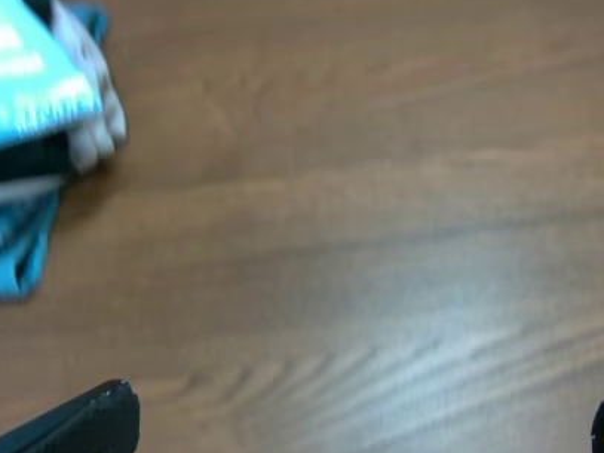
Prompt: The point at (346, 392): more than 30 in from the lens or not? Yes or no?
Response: no

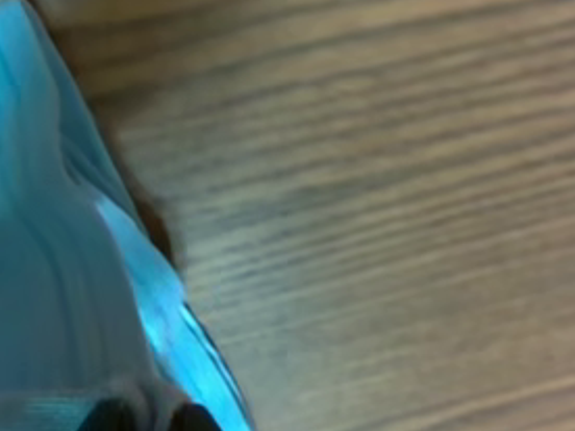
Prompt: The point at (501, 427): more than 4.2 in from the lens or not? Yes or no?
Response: yes

